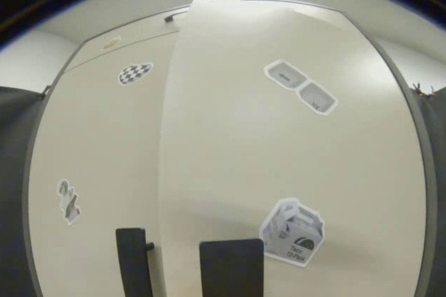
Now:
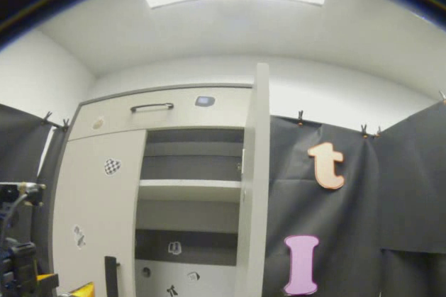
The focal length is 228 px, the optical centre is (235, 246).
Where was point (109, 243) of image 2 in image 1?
[130, 202]
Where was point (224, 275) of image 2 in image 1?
hidden
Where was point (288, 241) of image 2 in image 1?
hidden
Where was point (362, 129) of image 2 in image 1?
[416, 87]
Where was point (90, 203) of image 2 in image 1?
[90, 133]
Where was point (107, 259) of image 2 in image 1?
[122, 235]
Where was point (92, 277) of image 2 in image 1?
[101, 279]
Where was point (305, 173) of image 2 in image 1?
hidden
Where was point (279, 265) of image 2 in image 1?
hidden
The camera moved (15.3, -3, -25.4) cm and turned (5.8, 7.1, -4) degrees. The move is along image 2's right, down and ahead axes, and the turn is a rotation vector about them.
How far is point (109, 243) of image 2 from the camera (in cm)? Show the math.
Match in image 1: (130, 202)
Lens distortion: too large to triangulate
Depth ≈ 45.5 cm
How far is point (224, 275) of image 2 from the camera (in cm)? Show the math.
Match in image 1: hidden, so can't triangulate
Depth ≈ 81.9 cm
